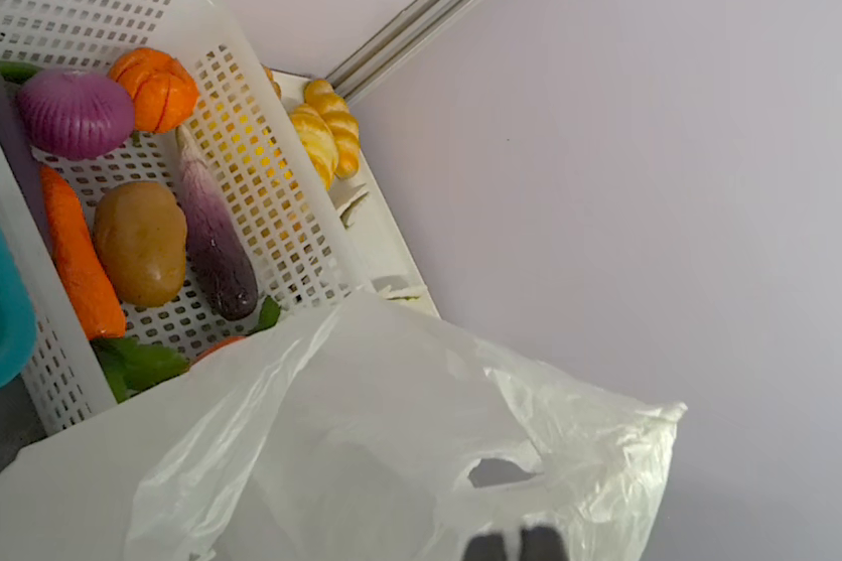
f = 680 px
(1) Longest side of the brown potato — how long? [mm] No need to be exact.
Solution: 86
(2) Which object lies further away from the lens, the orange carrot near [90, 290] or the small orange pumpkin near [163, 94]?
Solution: small orange pumpkin
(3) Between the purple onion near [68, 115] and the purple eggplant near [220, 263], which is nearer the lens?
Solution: purple onion
